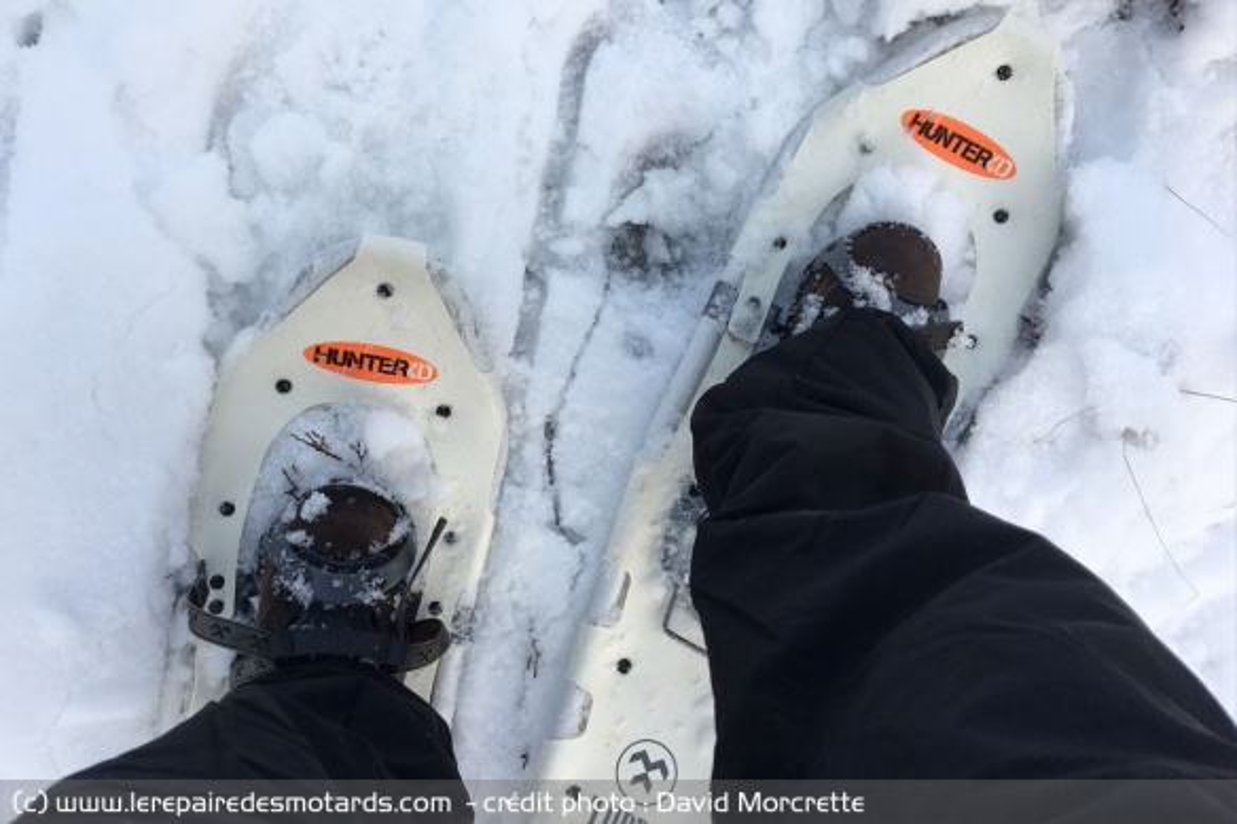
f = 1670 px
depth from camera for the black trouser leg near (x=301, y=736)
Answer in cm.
Around 92.0 cm.
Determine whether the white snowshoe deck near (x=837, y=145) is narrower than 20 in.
Yep.
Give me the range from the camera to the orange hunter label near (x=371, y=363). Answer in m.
Around 1.098 m.
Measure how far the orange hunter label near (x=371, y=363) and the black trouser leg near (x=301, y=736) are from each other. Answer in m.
Around 0.276 m.
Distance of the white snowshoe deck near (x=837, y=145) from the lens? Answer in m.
Around 1.127 m.
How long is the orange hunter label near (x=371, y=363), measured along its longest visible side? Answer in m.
Around 0.087 m.
